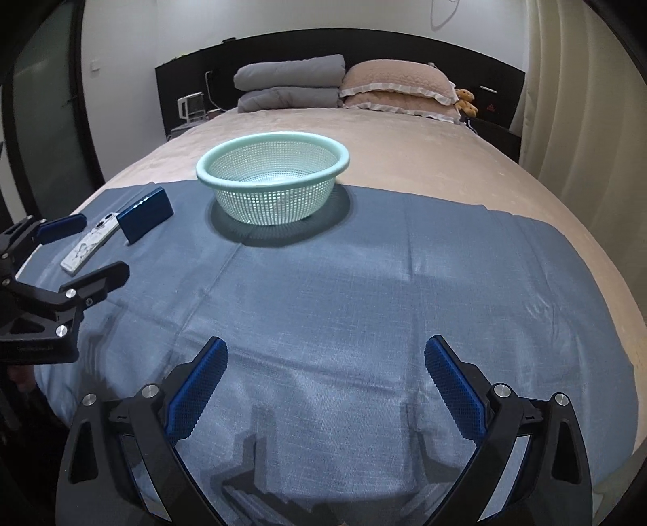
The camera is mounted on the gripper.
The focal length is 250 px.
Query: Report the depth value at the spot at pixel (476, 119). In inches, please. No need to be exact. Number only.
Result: 45
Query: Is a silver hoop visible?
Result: no
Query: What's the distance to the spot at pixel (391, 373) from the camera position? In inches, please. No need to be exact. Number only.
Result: 7
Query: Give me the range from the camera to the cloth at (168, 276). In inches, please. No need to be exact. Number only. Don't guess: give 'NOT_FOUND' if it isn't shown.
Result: 10
